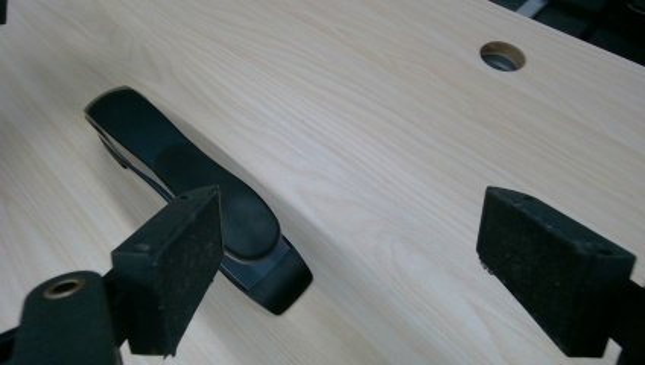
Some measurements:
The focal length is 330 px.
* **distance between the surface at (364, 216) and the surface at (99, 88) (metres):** 0.31
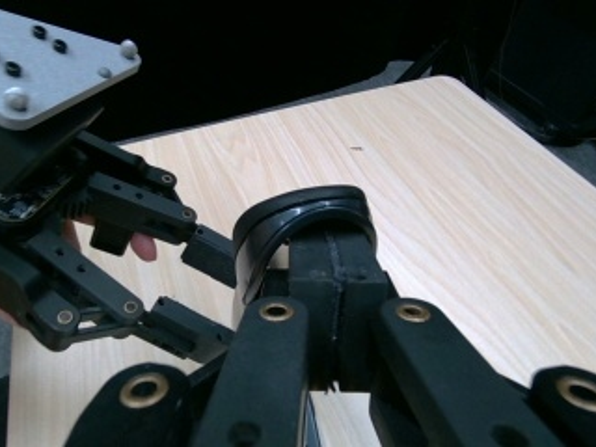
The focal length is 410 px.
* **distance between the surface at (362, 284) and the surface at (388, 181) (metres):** 0.39
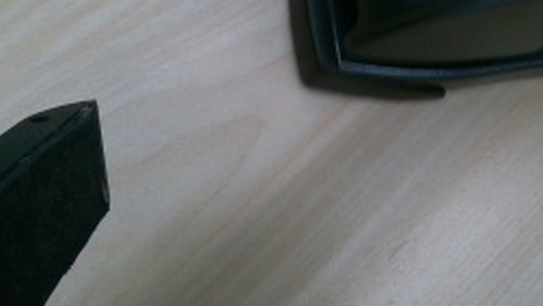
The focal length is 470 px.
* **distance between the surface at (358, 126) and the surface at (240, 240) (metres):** 0.05
